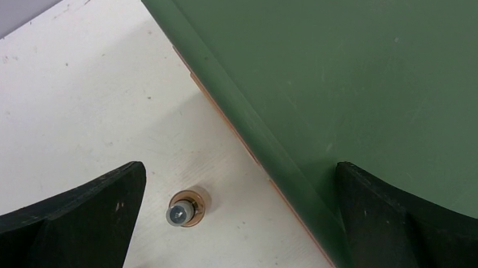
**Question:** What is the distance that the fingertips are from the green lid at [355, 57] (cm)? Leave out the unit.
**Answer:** 7.9

